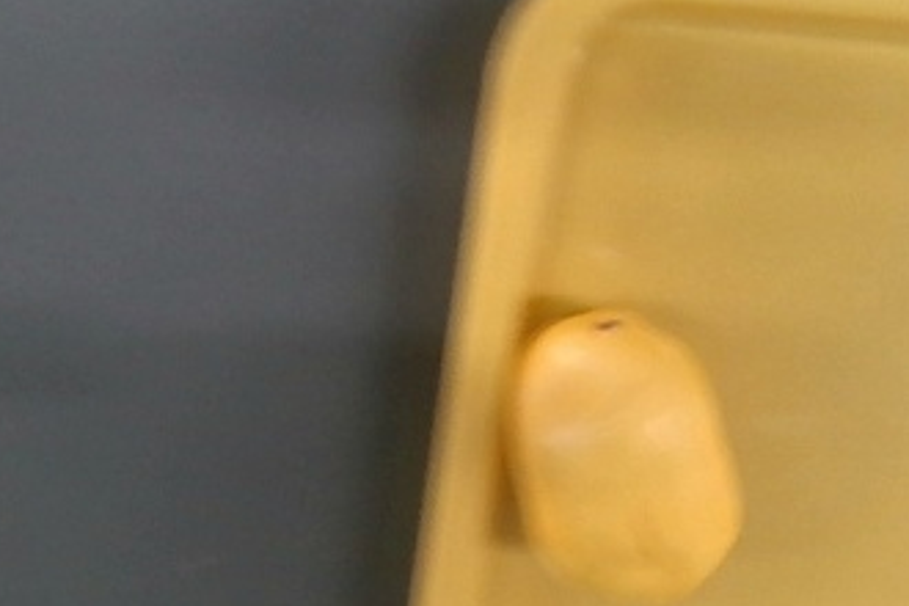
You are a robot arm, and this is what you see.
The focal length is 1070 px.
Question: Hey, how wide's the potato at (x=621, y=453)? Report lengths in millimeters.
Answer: 59 millimeters

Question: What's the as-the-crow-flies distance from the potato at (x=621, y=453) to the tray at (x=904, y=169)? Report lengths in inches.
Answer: 4.5 inches

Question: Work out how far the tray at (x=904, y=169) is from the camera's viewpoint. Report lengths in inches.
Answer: 11.7 inches

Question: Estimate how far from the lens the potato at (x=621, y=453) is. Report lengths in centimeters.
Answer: 27.7 centimeters

